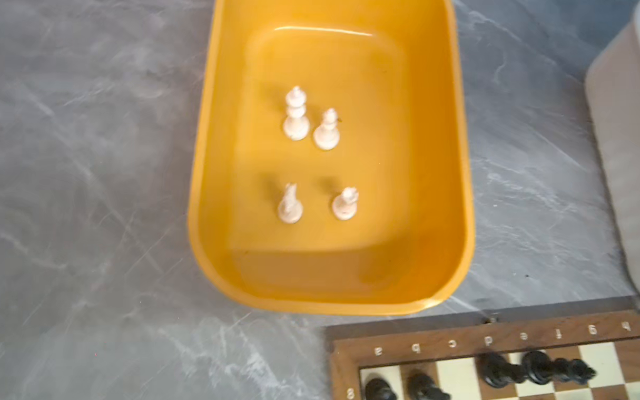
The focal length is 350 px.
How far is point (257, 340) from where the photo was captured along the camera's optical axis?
9.36 inches

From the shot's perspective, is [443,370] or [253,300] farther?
[443,370]

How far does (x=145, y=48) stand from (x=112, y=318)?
20.8cm

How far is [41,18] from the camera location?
30.9 centimetres

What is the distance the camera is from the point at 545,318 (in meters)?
0.261

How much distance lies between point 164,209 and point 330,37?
0.194m

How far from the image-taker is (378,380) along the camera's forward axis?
0.714 feet

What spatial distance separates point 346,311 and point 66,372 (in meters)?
0.189

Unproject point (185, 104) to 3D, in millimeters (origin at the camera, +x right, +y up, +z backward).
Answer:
(-110, 71, -294)

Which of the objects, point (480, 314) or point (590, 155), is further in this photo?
point (590, 155)

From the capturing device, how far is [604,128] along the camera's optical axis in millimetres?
303

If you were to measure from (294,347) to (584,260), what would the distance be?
0.235 metres

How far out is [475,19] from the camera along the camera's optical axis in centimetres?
35.1

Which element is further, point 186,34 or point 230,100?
point 186,34

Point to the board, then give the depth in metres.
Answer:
(432, 345), 0.233 metres

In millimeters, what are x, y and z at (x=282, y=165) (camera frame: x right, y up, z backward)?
(-29, 24, -278)

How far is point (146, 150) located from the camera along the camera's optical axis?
0.909ft

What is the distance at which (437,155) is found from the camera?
25.2 centimetres
